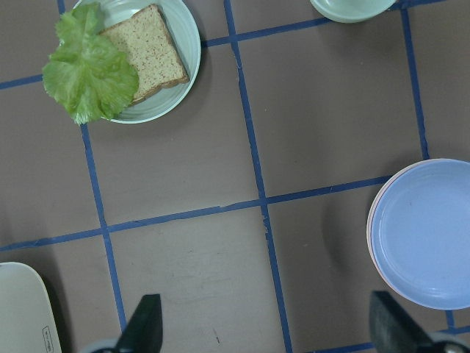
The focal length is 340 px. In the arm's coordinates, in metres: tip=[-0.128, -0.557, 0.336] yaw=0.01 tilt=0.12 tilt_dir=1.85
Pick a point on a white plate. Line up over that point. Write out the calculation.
White plate: pixel (181, 26)
Spot straight below the gripper: (255, 216)
Offset right in the picture: about -0.099 m
Offset up in the picture: about 0.278 m
Picture right, in the arm's axes = (cos(yaw), sin(yaw)) = (cos(0.01), sin(0.01)) = (1.000, 0.010)
Picture up, in the arm's axes = (-sin(yaw), cos(yaw)) = (-0.010, 1.000)
Move = offset right * picture right + offset up * picture up = -0.099 * (1.000, 0.010) + 0.278 * (-0.010, 1.000) = (-0.102, 0.277) m
Goal = tip + move = (-0.128, -0.557) + (-0.102, 0.277) = (-0.230, -0.280) m
Length of the move = sqrt((-0.102)^2 + 0.277^2) = 0.295 m
Lined up before moving (within 0.02 m)? 0.295 >= 0.02, so no
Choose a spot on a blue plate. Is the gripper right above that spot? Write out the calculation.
Blue plate: pixel (420, 224)
Spot straight below the gripper: (255, 216)
Offset right in the picture: about 0.238 m
Offset up in the picture: about -0.016 m
Picture right, in the arm's axes = (cos(yaw), sin(yaw)) = (cos(0.01), sin(0.01)) = (1.000, 0.010)
Picture up, in the arm's axes = (-sin(yaw), cos(yaw)) = (-0.010, 1.000)
Move = offset right * picture right + offset up * picture up = 0.238 * (1.000, 0.010) + (-0.016) * (-0.010, 1.000) = (0.238, -0.014) m
Goal = tip + move = (-0.128, -0.557) + (0.238, -0.014) = (0.110, -0.571) m
Length of the move = sqrt(0.238^2 + (-0.014)^2) = 0.238 m
Lined up (within 0.02 m)? 0.238 >= 0.02, so no
